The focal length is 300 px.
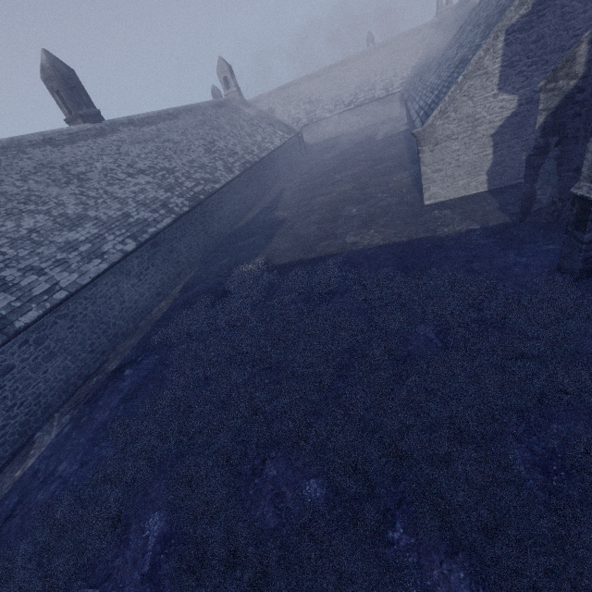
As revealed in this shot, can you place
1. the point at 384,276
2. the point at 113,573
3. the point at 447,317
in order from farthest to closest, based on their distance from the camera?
1. the point at 384,276
2. the point at 447,317
3. the point at 113,573

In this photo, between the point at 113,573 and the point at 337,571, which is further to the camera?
the point at 113,573

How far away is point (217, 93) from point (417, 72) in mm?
35328

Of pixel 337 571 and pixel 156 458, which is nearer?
pixel 337 571

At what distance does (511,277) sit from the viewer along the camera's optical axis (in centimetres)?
831

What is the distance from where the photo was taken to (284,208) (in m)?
21.7

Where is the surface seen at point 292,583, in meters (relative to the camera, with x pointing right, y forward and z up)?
(-0.05, 4.16, -4.03)

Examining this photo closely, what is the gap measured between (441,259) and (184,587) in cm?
1045

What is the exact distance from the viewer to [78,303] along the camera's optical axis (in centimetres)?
1130

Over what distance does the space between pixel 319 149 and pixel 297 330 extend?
123 feet

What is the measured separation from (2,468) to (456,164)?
19457mm

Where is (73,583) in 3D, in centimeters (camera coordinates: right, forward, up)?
(-413, 550, -533)

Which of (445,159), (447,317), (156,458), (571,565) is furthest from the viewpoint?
(445,159)

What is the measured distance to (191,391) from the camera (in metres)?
8.50

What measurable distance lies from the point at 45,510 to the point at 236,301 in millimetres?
8022

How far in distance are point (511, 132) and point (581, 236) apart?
749cm

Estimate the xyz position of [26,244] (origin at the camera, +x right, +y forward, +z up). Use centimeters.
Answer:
(-1050, 1152, 200)

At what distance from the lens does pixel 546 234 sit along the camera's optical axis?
9.35 metres

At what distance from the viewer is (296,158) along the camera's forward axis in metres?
36.6

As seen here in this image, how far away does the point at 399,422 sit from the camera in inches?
219

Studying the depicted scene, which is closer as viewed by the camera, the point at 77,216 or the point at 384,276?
the point at 384,276

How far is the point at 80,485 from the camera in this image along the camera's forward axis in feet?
23.5

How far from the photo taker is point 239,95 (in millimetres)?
36594
